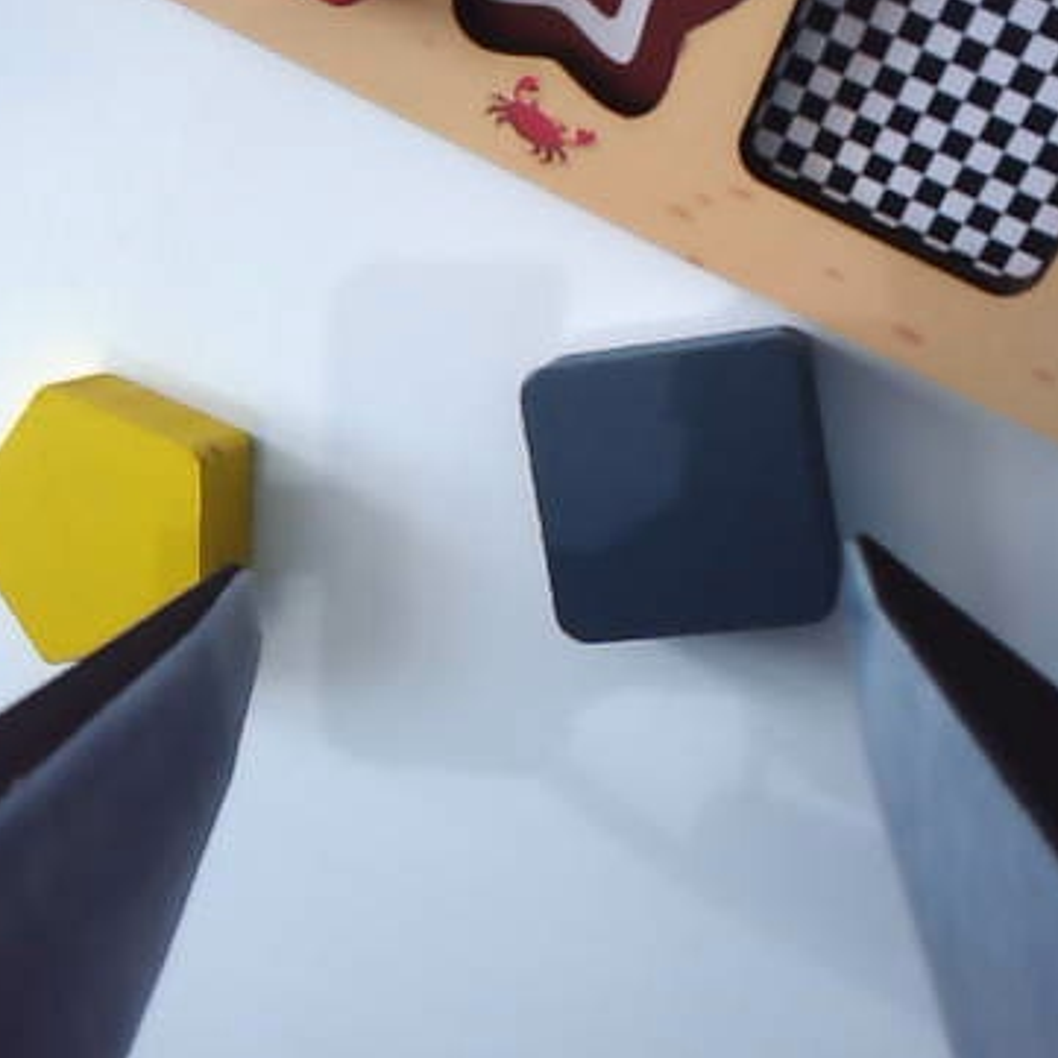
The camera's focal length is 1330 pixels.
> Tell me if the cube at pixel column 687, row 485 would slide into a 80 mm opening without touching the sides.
yes
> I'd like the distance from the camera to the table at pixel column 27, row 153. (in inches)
6.6
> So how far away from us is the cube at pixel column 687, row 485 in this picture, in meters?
0.145
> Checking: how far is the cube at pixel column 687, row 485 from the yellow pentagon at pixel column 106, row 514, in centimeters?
7.2
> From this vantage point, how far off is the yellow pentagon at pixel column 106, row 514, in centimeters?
16.3
